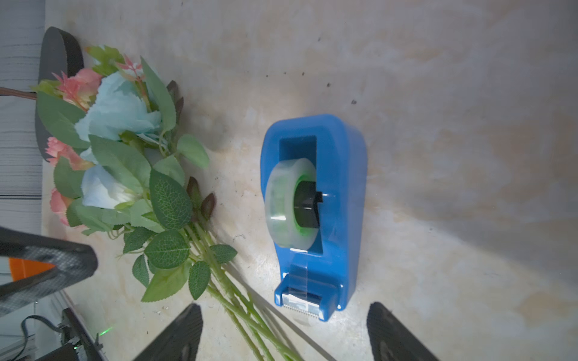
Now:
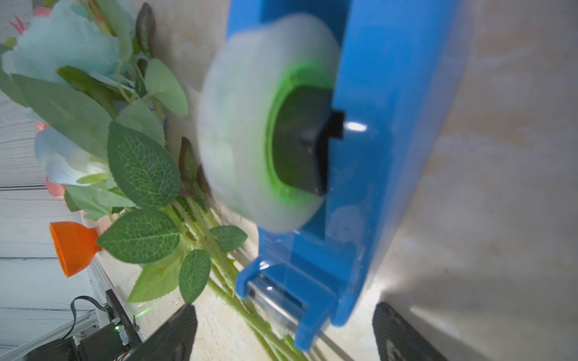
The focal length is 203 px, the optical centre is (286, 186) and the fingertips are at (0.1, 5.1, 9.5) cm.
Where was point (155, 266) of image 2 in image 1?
[161, 274]
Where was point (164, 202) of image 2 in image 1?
[180, 226]
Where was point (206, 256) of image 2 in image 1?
[207, 266]
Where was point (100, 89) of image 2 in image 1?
[137, 141]
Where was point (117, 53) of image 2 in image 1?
[158, 121]
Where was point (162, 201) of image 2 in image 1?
[179, 225]
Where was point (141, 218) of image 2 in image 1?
[167, 237]
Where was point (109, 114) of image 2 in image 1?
[148, 162]
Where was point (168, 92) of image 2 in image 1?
[193, 152]
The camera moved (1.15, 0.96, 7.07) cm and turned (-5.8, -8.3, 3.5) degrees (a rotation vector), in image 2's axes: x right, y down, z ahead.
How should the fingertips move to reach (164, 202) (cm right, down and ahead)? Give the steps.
In image 1: (180, 226)
Lens distortion: small
With the camera's turn undone = (180, 226) rotated by (5.8, 8.3, -3.5) degrees = (218, 208)
Shift in x = 218 − 164 = 54 px
Pixels from centre = 218 − 286 = -68 px
Depth = (focal length × move right − pixels from centre × move ahead) / shift = (203 × 1.15 − (-68) × 7.07) / 54 = (233.45 − (-480.76)) / 54 = 714.21 / 54 = 13.2 cm
Right of the camera = (x − centre x) × depth / focal length = (164 − 286) × 13.2 / 203 = -7.9 cm
Down from the camera = (y − centre y) × depth / focal length = (202 − 186) × 13.2 / 203 = 1.0 cm
From the fingertips = (right, down, depth) − fingertips = (-7.9, 1.0, 13.2) − (0.1, 5.1, 9.5) = (-8.0, -4.1, 3.7) cm
Would closing now pinch that exact spot? no
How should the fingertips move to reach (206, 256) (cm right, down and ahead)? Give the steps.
In image 1: (207, 266)
Lens distortion: small
With the camera's turn undone = (207, 266) rotated by (5.8, 8.3, -3.5) degrees = (245, 244)
Shift in x = 245 − 206 = 39 px
Pixels from centre = 245 − 286 = -41 px
Depth = (focal length × move right − pixels from centre × move ahead) / shift = (203 × 1.15 − (-41) × 7.07) / 39 = (233.45 − (-289.87)) / 39 = 523.32 / 39 = 13.4 cm
Right of the camera ≈ -5.3 cm
Down from the camera ≈ 4.3 cm
From the fingertips = (right, down, depth) − fingertips = (-5.3, 4.3, 13.4) − (0.1, 5.1, 9.5) = (-5.4, -0.8, 3.9) cm
Would closing now pinch that exact spot? no
